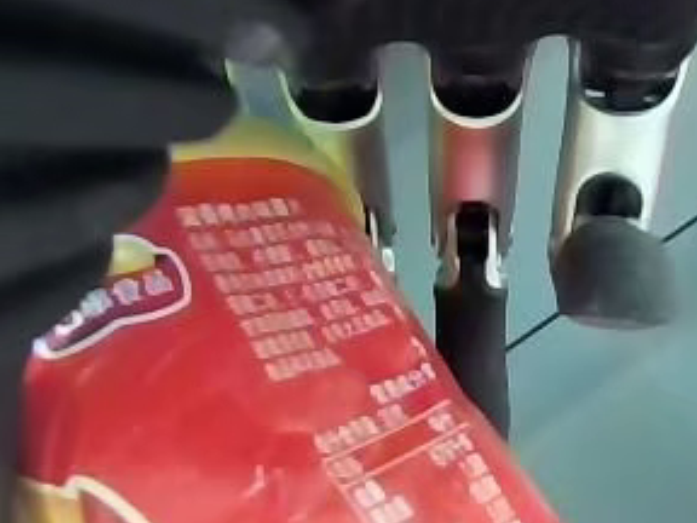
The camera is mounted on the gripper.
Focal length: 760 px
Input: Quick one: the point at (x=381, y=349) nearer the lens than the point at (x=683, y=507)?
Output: Yes.
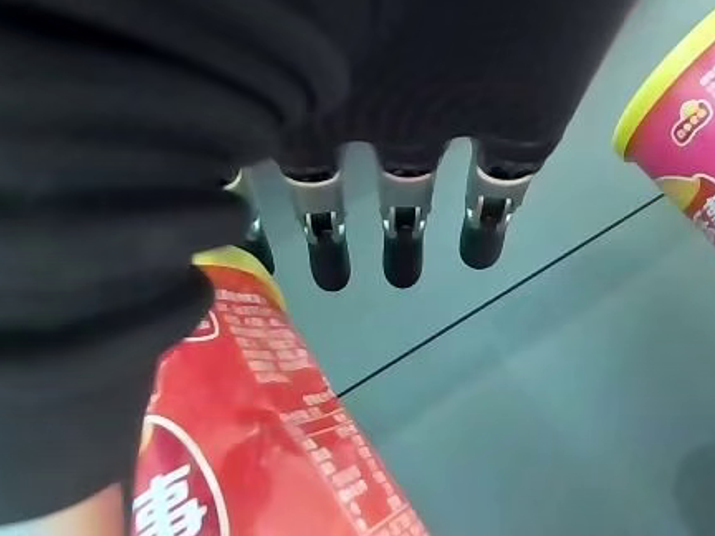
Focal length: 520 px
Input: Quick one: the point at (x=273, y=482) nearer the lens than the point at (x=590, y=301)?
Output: Yes.
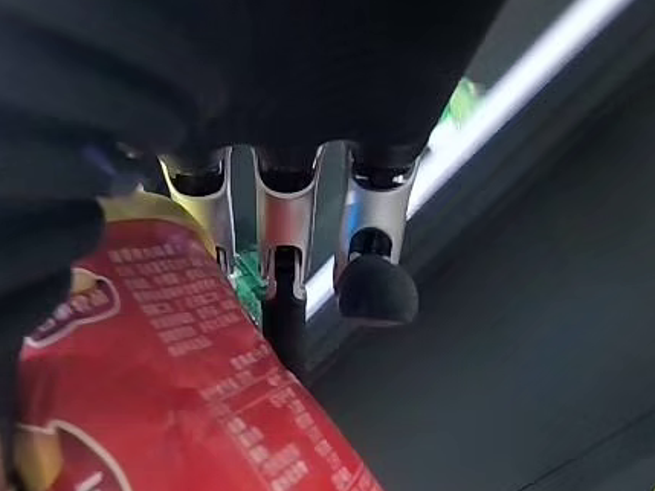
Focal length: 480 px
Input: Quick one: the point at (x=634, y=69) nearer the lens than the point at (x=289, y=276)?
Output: No.
